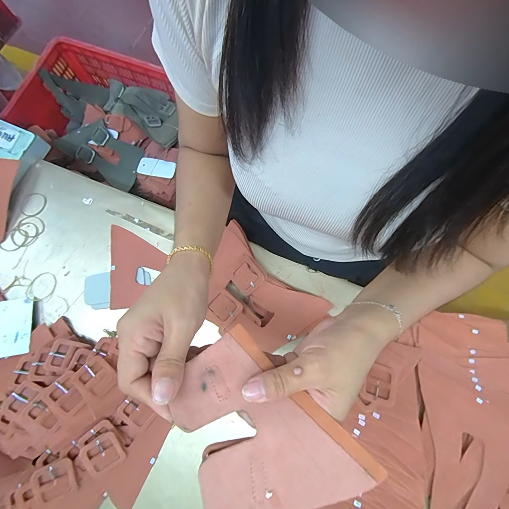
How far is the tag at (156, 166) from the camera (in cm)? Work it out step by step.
Edges: (138, 164), (175, 171)
True size ≈ 10.3 cm
Size in the image = sqrt((175 - 138)^2 + (171 - 164)^2) = 38 px
Focal length ≈ 280 px
Depth = focal length * true size / size in the image = 280 * 10.3 / 38 = 75.9 cm
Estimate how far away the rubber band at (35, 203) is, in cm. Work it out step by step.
Edges: (22, 205), (46, 205)
True size ≈ 4.5 cm
Size in the image = 46 - 22 = 24 px
Depth = focal length * true size / size in the image = 280 * 4.5 / 24 = 52.5 cm
